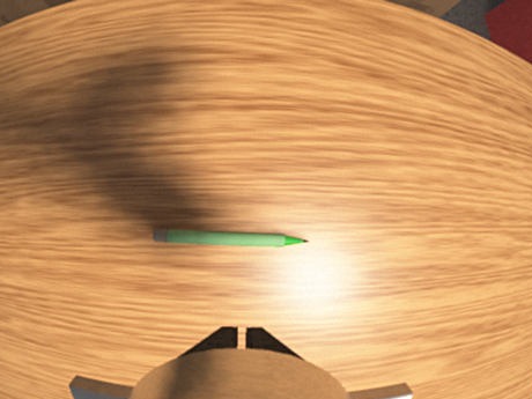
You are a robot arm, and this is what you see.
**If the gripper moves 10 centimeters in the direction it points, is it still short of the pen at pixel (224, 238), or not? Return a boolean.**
false

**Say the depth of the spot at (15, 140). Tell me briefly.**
The depth is 17.6 centimeters.

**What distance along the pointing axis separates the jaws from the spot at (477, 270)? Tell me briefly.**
The spot at (477, 270): 8.8 centimeters.

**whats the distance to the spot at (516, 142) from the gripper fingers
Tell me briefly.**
It measures 30.6 centimeters.

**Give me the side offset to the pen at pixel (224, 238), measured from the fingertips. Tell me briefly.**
Probably 1.1 centimeters left.

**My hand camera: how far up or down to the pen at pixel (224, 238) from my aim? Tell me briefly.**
2.2 centimeters up.

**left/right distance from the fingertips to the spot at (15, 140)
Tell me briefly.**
For the spot at (15, 140): 18.8 centimeters left.

